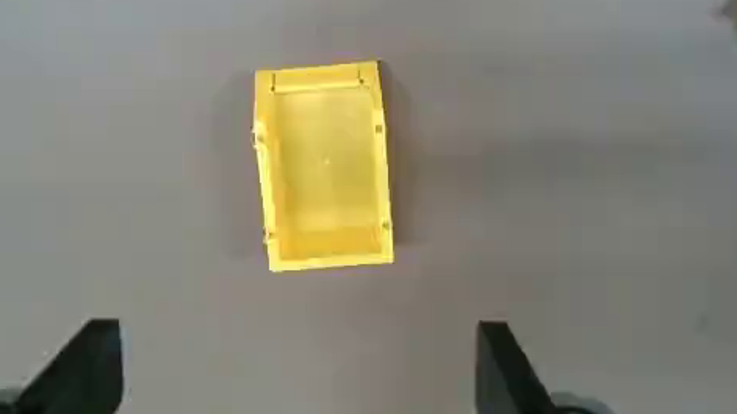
In the real world, how long is the small yellow plastic bin? Tell me briefly.
The longest measurement of the small yellow plastic bin is around 18.9 cm.
Does the small yellow plastic bin measure wider than 20 cm across? (Y/N)
N.
How far into the scene is the small yellow plastic bin, counting from the camera? Tell me briefly.
In camera coordinates, the small yellow plastic bin has a depth of 59.6 cm.
